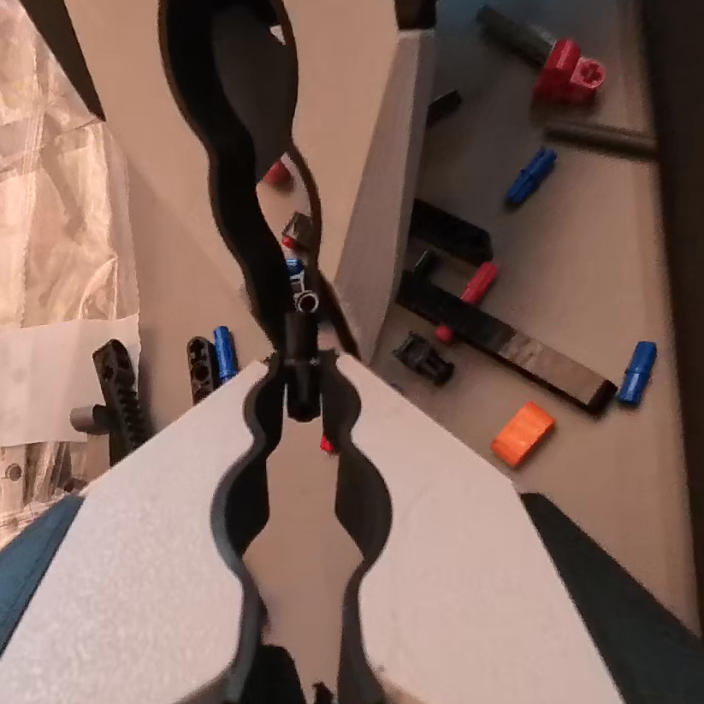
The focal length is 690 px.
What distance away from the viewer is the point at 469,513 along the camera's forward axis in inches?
3.57

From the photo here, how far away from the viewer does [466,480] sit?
3.84 inches

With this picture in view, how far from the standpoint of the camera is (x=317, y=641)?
0.174 meters

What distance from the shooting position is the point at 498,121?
0.671 ft

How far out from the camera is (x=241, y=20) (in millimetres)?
158

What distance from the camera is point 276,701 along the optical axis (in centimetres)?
14.6

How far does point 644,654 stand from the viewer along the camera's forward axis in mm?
71
